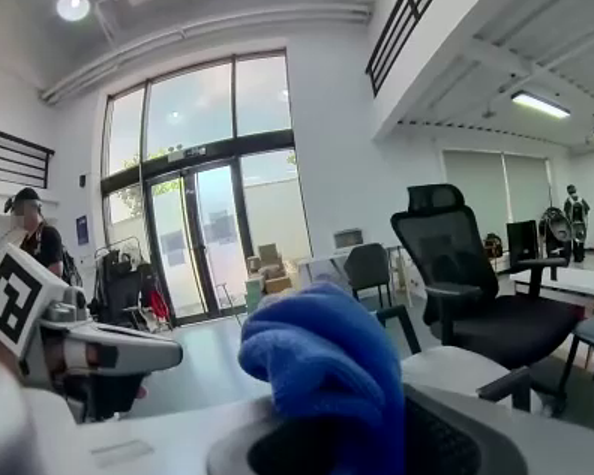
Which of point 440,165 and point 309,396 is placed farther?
point 440,165

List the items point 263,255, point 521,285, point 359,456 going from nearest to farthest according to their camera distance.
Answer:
1. point 359,456
2. point 521,285
3. point 263,255

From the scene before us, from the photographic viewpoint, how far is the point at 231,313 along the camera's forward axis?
142.93 inches

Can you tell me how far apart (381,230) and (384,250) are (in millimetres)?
1370

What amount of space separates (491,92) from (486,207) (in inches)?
81.24

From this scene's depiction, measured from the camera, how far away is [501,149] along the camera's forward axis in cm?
306.0

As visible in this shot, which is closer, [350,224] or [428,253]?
[428,253]

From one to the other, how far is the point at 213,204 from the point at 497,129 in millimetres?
5001

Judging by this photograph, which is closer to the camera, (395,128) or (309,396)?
(309,396)

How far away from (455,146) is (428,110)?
963 millimetres

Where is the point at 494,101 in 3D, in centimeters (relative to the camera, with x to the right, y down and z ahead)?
(236.9, -196.8, 208.5)

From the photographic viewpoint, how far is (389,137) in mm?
3235

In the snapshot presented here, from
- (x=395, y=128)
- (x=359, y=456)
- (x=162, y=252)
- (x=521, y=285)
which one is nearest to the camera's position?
(x=359, y=456)

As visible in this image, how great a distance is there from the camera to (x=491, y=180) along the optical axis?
317.0 centimetres

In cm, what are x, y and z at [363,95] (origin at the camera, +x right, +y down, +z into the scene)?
(89.6, -226.9, 326.7)

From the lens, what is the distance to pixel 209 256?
369.1cm

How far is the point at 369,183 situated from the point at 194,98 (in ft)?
10.74

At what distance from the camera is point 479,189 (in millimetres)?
3179

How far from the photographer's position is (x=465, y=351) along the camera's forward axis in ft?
1.73

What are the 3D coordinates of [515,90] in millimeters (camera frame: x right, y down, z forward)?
(2355, -1944, 1708)

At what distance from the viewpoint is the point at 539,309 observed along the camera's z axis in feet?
1.70

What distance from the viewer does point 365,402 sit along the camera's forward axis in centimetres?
6.4

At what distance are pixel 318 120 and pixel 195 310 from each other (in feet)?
11.48
